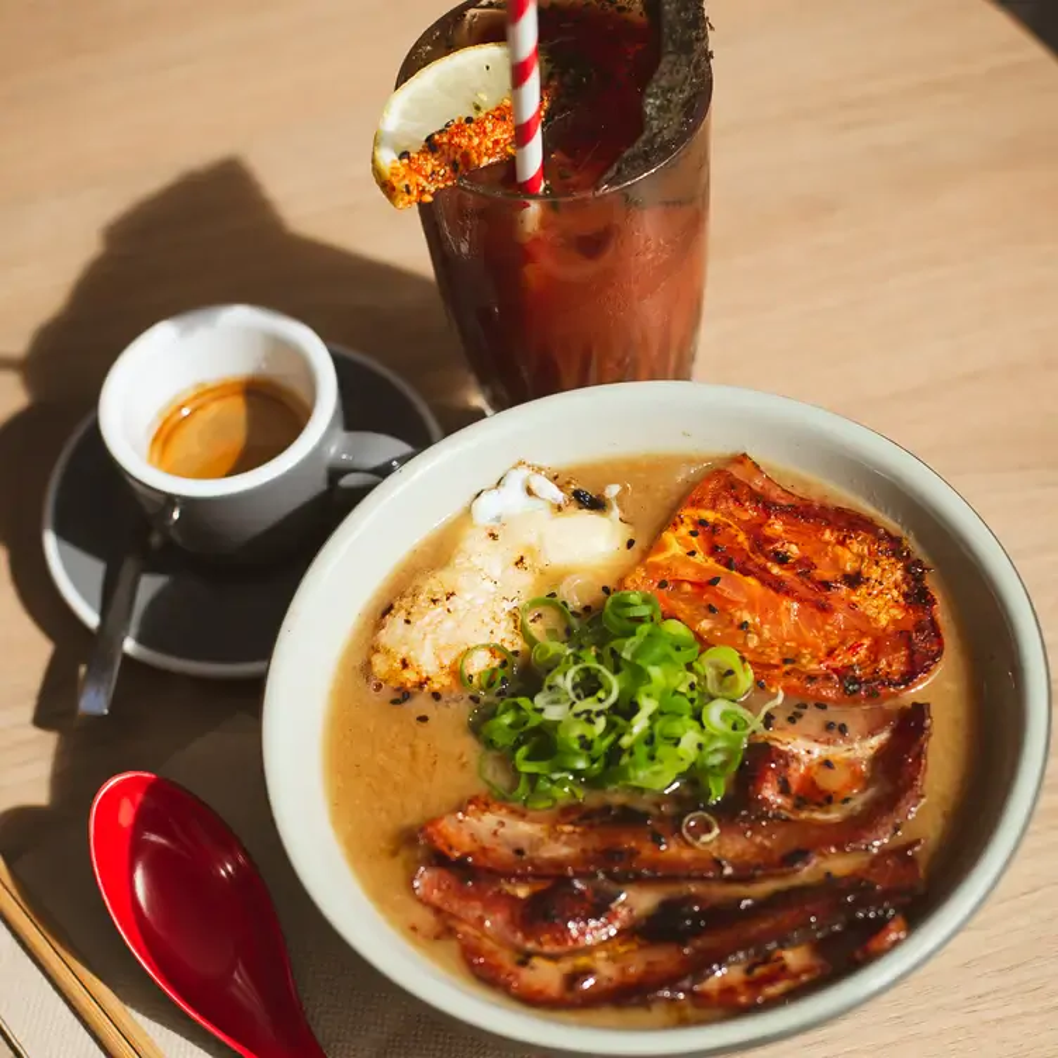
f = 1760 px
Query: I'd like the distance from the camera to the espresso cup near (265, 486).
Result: 19.7 inches
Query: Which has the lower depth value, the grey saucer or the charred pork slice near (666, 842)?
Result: The charred pork slice
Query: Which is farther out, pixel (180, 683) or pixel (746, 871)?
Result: Pixel (180, 683)
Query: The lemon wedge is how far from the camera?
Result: 18.3 inches
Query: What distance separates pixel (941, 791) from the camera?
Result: 17.0 inches
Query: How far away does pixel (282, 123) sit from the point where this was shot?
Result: 25.8 inches
